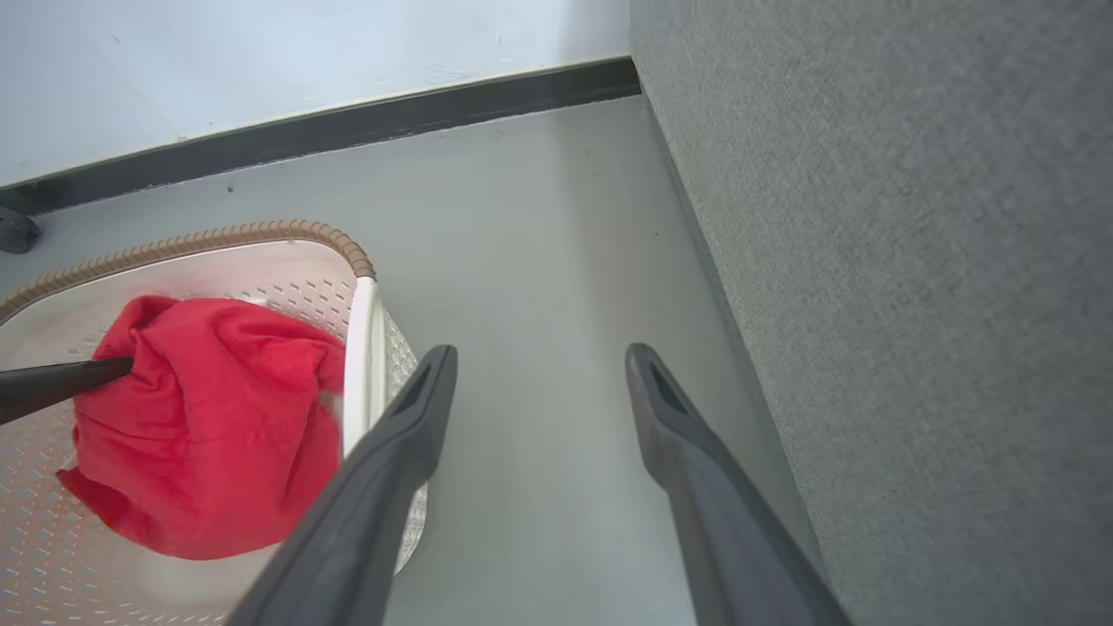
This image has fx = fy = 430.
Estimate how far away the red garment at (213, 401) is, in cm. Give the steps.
Actual size ≈ 17.2 cm
Endpoints: (177, 557), (237, 301)
Apparent size = √((237 - 177)² + (557 - 301)²) = 263 px
Depth = focal length × actual size / apparent size = 430 × 17.2 / 263 = 28.1 cm
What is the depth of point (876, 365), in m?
0.127
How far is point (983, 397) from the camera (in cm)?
9.5
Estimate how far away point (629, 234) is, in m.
0.433
